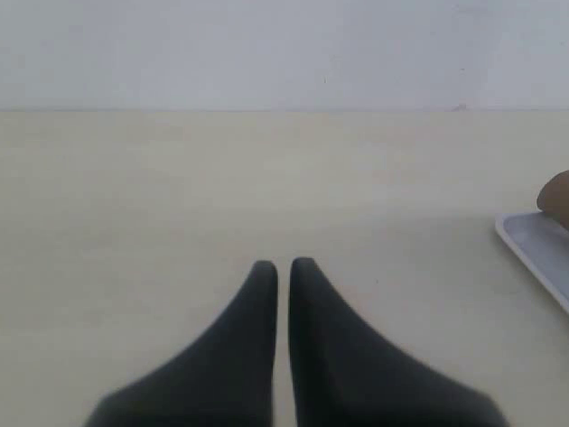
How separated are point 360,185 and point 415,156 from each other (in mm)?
108

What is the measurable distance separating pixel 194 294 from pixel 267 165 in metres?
0.216

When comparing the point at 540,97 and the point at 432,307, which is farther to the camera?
the point at 540,97

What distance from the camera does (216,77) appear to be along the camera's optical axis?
0.621 metres

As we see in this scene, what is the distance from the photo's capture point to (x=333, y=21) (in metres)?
0.586

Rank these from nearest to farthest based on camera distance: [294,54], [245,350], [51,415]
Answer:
[245,350]
[51,415]
[294,54]

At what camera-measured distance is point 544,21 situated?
2.017ft

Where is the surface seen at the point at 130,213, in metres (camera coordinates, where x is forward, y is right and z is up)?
(0.442, -0.153, 0.000)

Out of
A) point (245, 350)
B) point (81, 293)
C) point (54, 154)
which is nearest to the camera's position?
point (245, 350)

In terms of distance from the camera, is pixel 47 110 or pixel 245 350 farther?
pixel 47 110

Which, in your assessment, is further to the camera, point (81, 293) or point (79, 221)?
point (79, 221)

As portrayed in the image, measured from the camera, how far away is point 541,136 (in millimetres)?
619

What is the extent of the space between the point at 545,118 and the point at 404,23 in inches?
10.54

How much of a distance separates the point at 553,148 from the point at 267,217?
407 mm

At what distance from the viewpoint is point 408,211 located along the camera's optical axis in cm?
45.9

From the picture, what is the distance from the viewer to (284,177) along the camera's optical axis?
50.8 cm

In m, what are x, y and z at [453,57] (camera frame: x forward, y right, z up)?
(0.635, 0.243, 0.225)

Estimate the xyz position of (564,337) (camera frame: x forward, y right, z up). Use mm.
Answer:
(335, 205, -91)

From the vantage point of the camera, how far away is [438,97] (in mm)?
672

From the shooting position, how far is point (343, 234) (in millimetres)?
425

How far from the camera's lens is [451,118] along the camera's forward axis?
66.2 cm

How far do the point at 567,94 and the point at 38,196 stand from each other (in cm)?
74.8

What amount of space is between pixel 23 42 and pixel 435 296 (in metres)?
0.583
